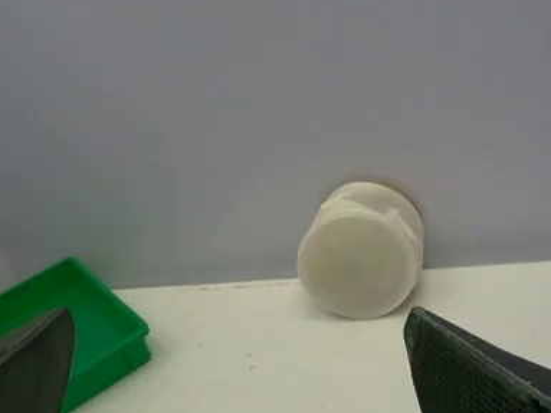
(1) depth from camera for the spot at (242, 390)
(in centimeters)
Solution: Roughly 73.8 cm.
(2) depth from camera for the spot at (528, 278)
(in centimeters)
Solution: Roughly 80.3 cm.
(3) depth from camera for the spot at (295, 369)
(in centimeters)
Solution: Roughly 75.2 cm.
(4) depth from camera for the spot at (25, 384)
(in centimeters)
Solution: Roughly 11.0 cm.
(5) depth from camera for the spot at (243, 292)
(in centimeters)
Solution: Roughly 94.3 cm.
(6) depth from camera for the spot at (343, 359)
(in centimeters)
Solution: Roughly 74.8 cm.
